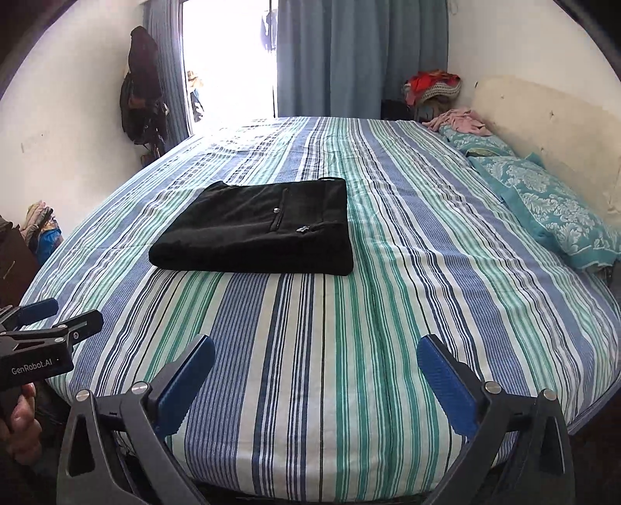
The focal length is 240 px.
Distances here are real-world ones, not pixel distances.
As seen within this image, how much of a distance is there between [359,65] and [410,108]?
0.63m

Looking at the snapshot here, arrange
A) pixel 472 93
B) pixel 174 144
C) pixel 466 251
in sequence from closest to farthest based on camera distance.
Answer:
pixel 466 251 < pixel 472 93 < pixel 174 144

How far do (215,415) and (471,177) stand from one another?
94.3 centimetres

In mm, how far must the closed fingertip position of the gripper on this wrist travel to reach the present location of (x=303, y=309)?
152

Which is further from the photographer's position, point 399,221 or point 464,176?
point 464,176

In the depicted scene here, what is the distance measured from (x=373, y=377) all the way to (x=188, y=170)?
81.9cm

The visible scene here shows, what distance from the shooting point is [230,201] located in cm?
42.4

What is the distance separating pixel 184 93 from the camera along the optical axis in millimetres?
1878

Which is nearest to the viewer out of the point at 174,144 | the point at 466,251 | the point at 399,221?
the point at 466,251

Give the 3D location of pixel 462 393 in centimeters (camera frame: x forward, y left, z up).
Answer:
(6.3, -5.1, -4.4)

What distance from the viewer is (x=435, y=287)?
1.006ft

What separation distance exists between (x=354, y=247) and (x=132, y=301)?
1.175ft

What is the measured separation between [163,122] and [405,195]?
2511 mm

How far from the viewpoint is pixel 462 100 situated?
1.46 metres

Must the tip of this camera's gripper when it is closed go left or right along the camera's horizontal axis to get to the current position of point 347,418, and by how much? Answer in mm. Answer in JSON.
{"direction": "right", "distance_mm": 28}

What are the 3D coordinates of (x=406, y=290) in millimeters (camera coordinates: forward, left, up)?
(302, -123, -31)

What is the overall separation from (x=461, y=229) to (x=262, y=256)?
1.323 ft

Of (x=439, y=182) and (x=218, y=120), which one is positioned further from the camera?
(x=218, y=120)

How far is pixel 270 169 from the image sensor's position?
65.6cm

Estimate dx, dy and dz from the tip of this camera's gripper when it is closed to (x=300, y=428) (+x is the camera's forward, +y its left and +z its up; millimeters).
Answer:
(47, 13, -106)

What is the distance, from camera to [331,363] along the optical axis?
0.23 m

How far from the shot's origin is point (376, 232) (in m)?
0.42

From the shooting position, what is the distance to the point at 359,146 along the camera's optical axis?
0.87m

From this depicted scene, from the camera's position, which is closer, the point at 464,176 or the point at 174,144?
the point at 464,176

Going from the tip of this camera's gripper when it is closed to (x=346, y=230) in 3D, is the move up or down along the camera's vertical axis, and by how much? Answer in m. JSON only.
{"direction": "up", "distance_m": 0.086}

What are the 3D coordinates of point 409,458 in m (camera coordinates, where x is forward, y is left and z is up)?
(0.151, -0.086, -0.173)

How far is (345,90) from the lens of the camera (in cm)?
178.5
